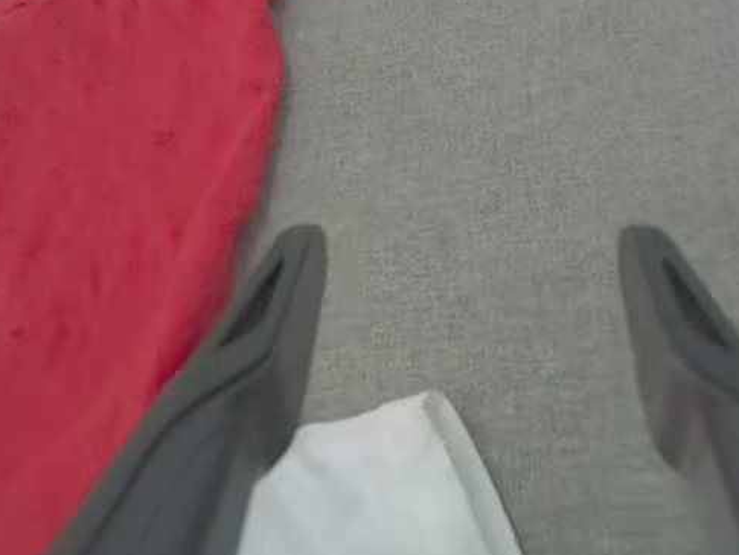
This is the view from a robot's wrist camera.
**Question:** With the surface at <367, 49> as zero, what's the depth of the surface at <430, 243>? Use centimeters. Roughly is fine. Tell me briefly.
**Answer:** Close to -7cm.

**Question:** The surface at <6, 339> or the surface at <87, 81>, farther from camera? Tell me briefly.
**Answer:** Probably the surface at <87, 81>.

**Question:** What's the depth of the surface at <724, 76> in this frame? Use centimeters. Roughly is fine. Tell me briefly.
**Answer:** 23cm or so.

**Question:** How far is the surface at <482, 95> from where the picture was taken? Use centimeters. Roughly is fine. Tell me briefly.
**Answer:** It's roughly 26cm from the lens.

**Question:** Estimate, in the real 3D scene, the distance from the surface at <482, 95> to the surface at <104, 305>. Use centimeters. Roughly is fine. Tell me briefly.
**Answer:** My estimate is 14cm.

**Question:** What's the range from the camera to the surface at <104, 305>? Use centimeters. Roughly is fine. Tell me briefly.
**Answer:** Roughly 24cm.

